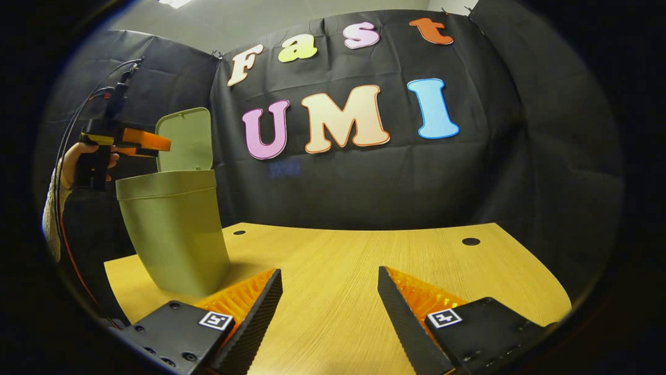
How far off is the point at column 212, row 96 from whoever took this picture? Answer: 1.070 metres
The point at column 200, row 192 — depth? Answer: 0.331 metres
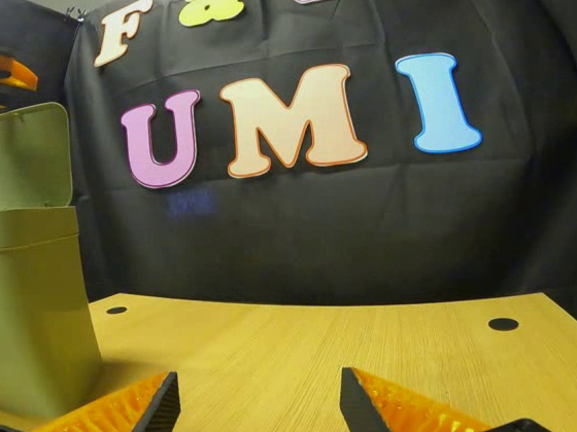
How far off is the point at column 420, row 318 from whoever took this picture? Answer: 0.572 metres
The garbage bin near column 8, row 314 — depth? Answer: 0.238 metres
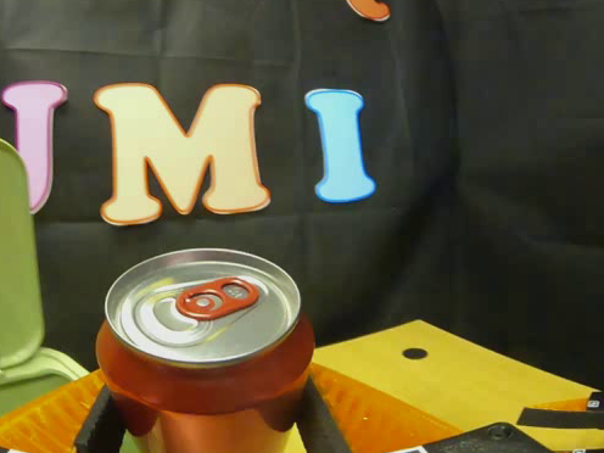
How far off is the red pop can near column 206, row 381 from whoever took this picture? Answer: 0.083 metres
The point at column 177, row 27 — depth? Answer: 0.637 metres
